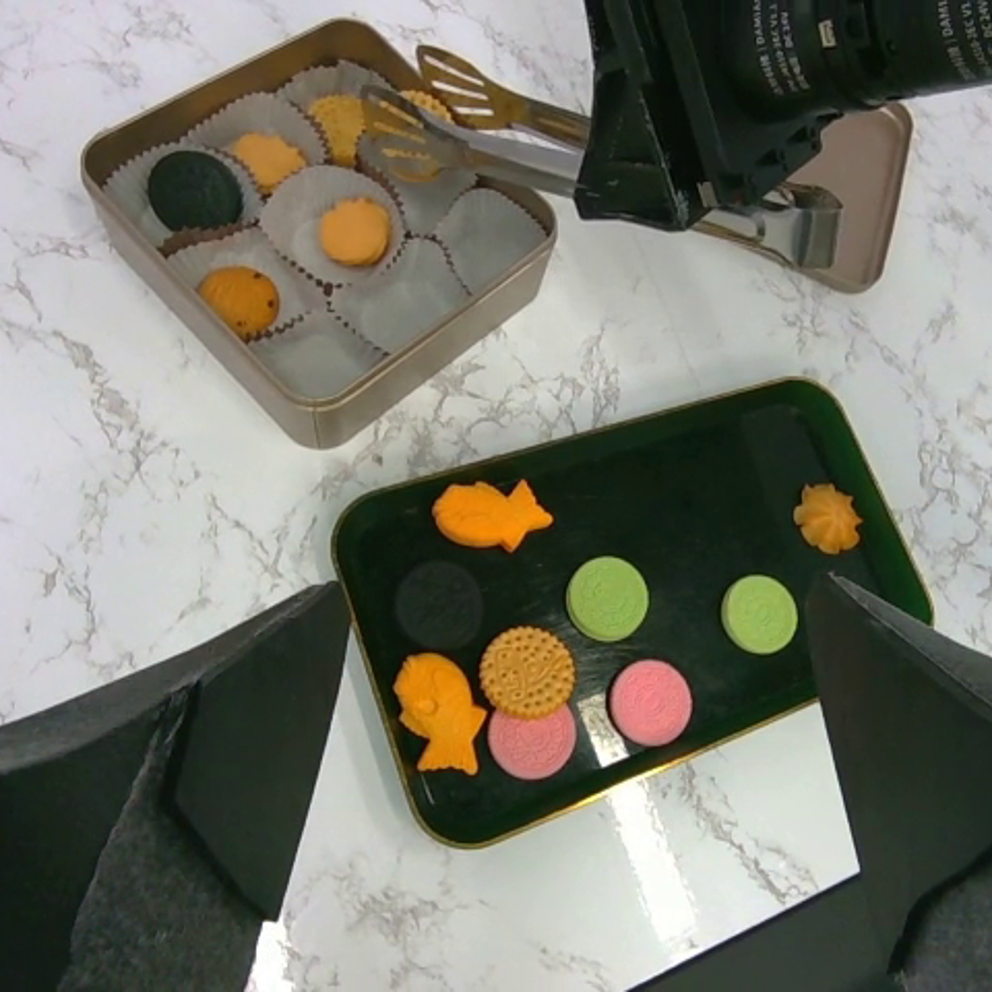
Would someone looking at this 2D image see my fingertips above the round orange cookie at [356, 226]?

No.

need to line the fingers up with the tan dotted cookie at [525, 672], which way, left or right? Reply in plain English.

From the hand's current position, the tan dotted cookie at [525, 672] is to the left.

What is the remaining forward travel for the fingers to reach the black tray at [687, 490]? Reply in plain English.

The gripper's remaining advance to be level with the black tray at [687, 490] is 9 inches.

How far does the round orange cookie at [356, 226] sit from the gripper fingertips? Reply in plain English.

Distance from the claw tips to the round orange cookie at [356, 226] is estimated at 15 inches.

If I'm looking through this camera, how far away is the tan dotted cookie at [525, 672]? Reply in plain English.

The tan dotted cookie at [525, 672] appears at a camera distance of 16 inches.

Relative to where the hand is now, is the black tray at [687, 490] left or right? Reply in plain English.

To center on the black tray at [687, 490], the arm must translate right.

